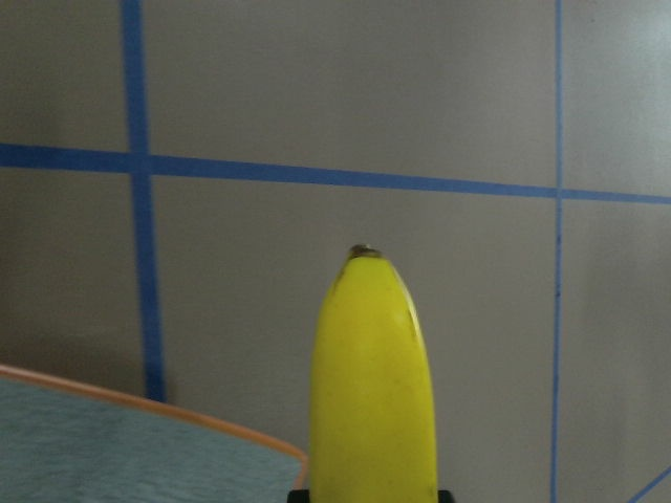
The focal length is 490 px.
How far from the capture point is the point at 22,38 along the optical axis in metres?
0.212

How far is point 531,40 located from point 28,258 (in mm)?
437

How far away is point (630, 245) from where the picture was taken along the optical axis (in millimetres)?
597

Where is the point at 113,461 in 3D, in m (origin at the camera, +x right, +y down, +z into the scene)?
(-0.091, 0.086, 0.200)

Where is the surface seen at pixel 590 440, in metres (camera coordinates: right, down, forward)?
(0.295, 0.216, 0.560)

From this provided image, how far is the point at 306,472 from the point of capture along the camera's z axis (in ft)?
0.782

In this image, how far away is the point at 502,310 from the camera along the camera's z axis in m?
0.441

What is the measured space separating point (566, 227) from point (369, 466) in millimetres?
443

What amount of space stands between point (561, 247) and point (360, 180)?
27.4 cm

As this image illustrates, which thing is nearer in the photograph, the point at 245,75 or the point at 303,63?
the point at 245,75

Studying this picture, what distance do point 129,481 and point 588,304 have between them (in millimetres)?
496

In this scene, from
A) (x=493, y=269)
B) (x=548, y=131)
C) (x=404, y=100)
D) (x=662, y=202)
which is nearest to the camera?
(x=404, y=100)

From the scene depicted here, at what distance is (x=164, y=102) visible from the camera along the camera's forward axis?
25.0 centimetres

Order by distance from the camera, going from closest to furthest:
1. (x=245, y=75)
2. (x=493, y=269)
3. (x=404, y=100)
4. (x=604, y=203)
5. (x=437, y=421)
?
(x=245, y=75) → (x=404, y=100) → (x=437, y=421) → (x=493, y=269) → (x=604, y=203)

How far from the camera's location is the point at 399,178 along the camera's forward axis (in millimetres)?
354

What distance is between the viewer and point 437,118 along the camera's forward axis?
0.375m

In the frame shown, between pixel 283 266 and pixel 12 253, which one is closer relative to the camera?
pixel 12 253

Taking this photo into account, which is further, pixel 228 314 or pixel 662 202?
pixel 662 202

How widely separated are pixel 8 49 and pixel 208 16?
0.098 meters

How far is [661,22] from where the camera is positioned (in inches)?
24.40

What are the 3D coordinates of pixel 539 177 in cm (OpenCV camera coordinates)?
(19.5, -7.2, 46.5)

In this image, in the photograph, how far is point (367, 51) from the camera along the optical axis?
329 millimetres

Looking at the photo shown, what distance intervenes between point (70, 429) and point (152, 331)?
0.073m
